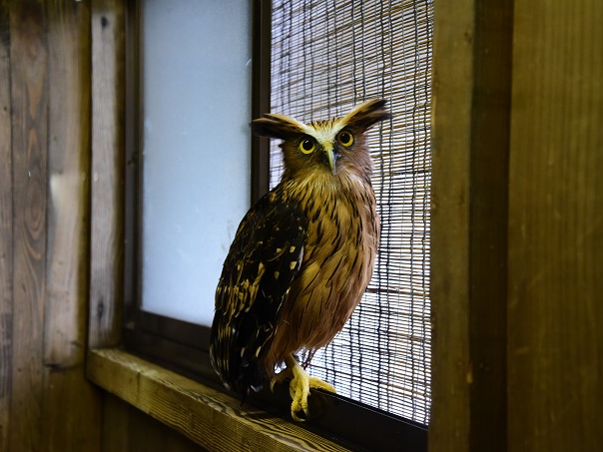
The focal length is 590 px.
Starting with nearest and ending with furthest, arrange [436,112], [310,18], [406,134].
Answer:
1. [436,112]
2. [406,134]
3. [310,18]

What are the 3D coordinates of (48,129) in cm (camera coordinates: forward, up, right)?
(187, 30, -80)

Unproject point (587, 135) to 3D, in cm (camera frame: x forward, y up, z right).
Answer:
(56, 9, 27)

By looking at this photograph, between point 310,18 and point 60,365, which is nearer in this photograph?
point 310,18

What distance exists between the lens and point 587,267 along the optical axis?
557 millimetres

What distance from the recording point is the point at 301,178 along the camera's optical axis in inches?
41.8

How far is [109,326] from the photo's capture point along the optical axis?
2001mm

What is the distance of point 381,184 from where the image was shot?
3.55 ft

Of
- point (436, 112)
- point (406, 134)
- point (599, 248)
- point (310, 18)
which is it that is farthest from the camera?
point (310, 18)

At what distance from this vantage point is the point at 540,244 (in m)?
0.60

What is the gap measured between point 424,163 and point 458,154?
0.30 metres

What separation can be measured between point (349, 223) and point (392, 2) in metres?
0.40

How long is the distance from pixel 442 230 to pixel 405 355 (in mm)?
391

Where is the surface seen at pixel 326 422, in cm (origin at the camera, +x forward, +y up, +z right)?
(114, -38, 5)

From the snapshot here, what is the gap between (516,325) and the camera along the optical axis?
0.62 metres

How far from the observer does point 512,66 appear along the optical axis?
64 centimetres

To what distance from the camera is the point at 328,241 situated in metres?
1.01

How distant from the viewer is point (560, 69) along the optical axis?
1.92ft

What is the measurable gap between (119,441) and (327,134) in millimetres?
1372

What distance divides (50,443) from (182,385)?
0.70 metres

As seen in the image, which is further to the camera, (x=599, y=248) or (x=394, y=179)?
(x=394, y=179)

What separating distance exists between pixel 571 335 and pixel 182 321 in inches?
51.5

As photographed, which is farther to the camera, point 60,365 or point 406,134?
point 60,365
